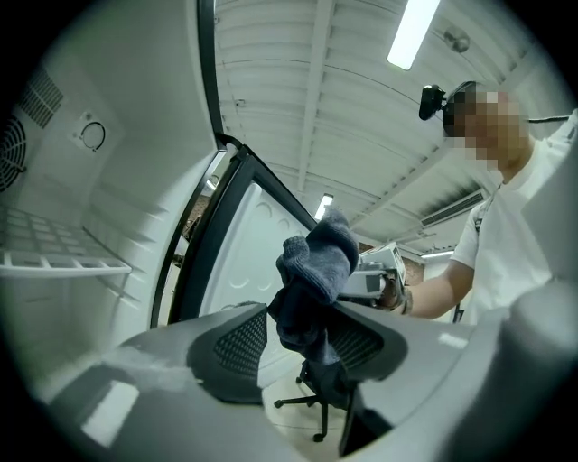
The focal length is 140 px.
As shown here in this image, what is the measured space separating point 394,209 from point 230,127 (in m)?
3.597

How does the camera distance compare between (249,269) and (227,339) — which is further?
(249,269)

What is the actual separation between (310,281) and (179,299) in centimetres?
16.3

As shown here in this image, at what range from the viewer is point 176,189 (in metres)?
0.137

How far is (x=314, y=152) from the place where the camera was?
6.780 feet

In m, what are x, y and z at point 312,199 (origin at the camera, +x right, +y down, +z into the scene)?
(0.479, -0.912, 3.460)

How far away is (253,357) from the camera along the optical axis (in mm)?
85

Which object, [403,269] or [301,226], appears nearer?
[403,269]

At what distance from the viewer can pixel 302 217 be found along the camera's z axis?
1.047 feet

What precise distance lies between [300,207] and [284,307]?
0.244 meters

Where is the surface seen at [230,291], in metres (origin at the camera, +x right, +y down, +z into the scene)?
(-0.101, 0.091, 0.196)

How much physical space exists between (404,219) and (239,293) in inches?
144.69

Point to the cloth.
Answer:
(315,262)

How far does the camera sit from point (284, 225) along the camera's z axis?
287 mm

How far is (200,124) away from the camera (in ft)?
0.379

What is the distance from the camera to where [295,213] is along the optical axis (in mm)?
299

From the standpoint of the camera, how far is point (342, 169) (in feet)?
7.264

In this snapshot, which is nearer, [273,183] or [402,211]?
[273,183]
